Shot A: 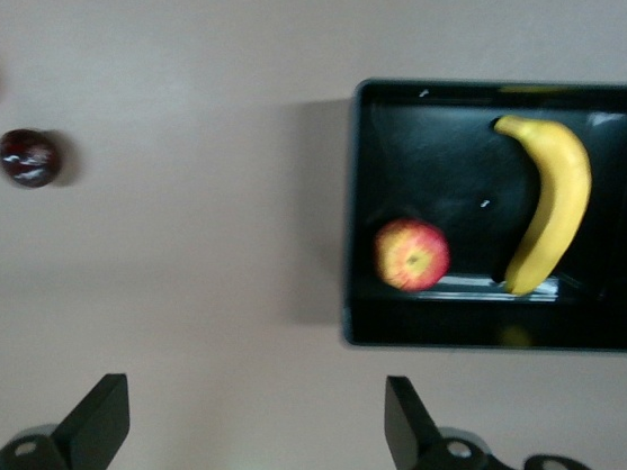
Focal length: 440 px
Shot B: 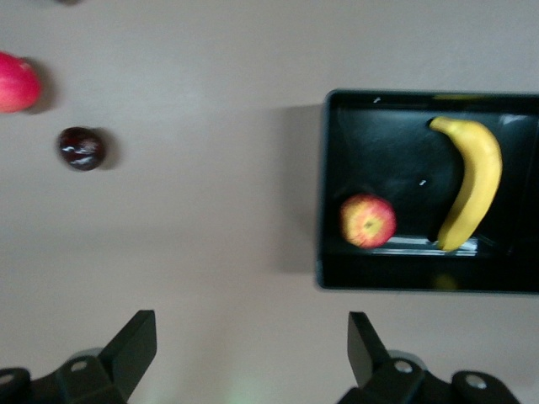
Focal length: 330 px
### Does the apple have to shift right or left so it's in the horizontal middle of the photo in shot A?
left

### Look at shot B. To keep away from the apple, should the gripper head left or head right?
left

